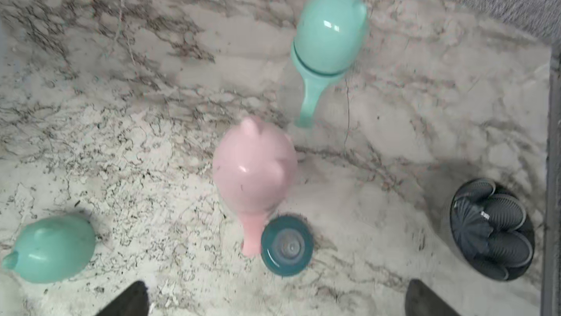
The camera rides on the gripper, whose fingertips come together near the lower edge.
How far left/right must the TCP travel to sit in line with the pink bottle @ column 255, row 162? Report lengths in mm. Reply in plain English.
The side-to-side move that centers the gripper on the pink bottle @ column 255, row 162 is 17 mm left.
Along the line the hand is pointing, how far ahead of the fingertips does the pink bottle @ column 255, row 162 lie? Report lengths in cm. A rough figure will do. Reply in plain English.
The remaining forward travel before the fingers are even with the pink bottle @ column 255, row 162 is 9 cm.
